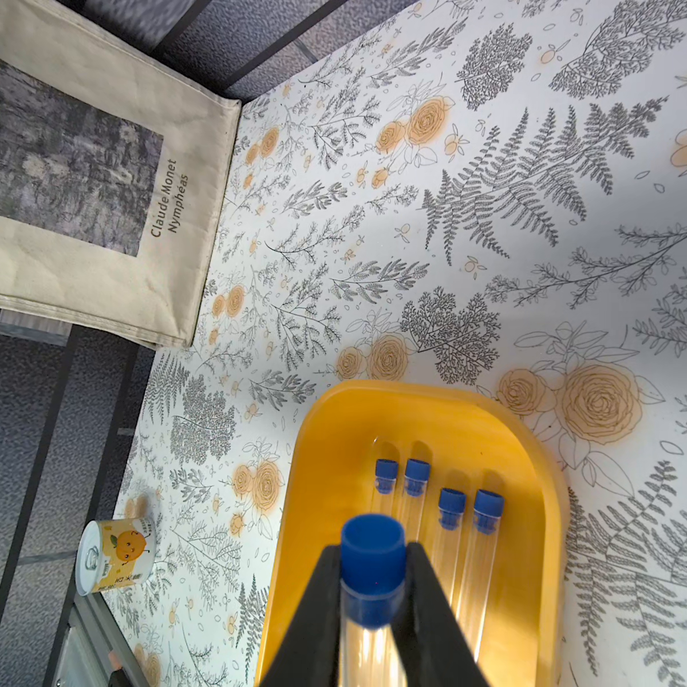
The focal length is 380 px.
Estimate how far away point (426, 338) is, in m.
0.285
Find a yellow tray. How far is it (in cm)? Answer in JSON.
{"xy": [489, 454], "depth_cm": 23.3}
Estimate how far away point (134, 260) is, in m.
0.504
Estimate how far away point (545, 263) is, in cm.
24.0
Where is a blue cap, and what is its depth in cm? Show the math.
Location: (371, 549)
Edges: (340, 554), (405, 554)
Apparent size = 405 − 340 = 65 px
True size ≈ 1.4 cm
Depth = focal length × true size / apparent size = 380 × 1.4 / 65 = 8.2 cm
